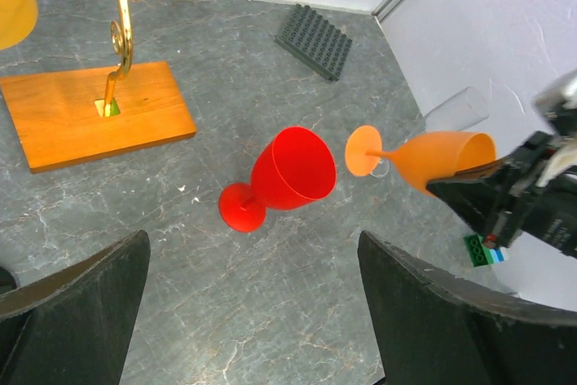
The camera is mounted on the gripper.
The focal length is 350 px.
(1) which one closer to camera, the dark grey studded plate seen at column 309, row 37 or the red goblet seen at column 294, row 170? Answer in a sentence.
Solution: Of the dark grey studded plate seen at column 309, row 37 and the red goblet seen at column 294, row 170, the lower depth value goes to the red goblet.
